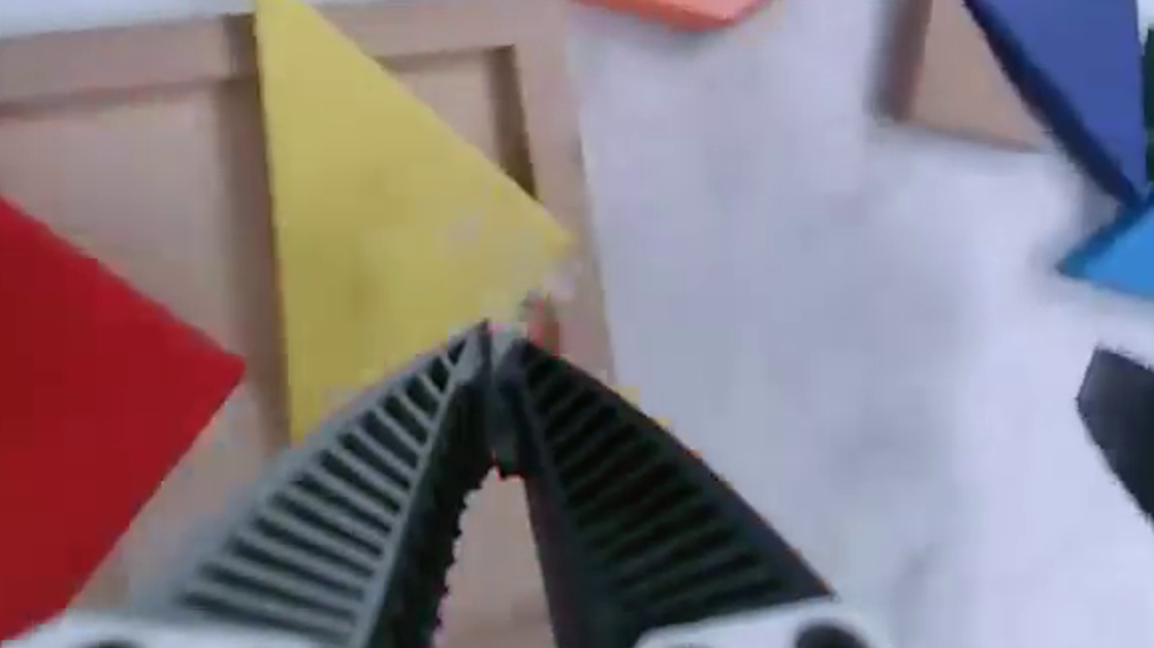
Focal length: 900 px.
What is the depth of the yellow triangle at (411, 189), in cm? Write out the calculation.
Actual size: about 4.1 cm
Opposite edges: (272, 202), (514, 181)
Size in pixels = sqrt((514 - 272)^2 + (202 - 181)^2) = 243 px
Distance = focal length * actual size / size in pixels = 900 * 4.1 / 243 = 15.2 cm
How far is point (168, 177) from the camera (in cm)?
15.0
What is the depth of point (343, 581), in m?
0.08
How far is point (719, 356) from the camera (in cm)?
17.7
